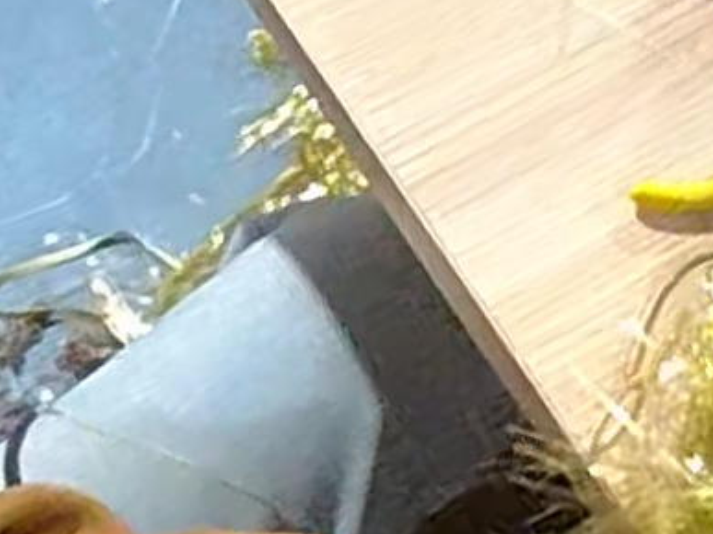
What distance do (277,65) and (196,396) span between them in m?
0.765

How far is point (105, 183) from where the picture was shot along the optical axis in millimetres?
1282

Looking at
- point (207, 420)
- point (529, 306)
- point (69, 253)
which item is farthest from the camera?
point (69, 253)

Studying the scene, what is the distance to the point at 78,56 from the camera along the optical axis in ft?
4.602

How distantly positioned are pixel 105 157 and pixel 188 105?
0.307ft

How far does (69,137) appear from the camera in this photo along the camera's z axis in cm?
133.7

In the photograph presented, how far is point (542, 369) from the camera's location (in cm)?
37.8

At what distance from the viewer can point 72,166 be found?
4.327ft

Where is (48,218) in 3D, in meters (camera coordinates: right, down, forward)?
(-0.286, -0.046, 1.270)

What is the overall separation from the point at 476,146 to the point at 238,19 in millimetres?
946

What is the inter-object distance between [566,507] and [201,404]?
0.238 metres

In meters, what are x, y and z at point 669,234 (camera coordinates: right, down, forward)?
(0.095, -0.010, 0.395)

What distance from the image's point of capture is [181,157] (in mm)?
1286

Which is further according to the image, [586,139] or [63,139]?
[63,139]

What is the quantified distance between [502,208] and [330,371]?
193 millimetres

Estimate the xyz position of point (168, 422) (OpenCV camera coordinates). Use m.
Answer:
(-0.077, 0.064, 0.556)

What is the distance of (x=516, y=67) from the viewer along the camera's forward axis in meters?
0.426

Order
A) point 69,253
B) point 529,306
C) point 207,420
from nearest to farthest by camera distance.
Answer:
1. point 529,306
2. point 207,420
3. point 69,253

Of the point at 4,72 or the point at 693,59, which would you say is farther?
the point at 4,72

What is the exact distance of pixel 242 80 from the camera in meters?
1.301

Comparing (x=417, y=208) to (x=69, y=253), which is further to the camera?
(x=69, y=253)

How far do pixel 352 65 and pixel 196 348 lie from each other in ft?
0.654

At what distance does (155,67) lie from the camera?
133.7cm
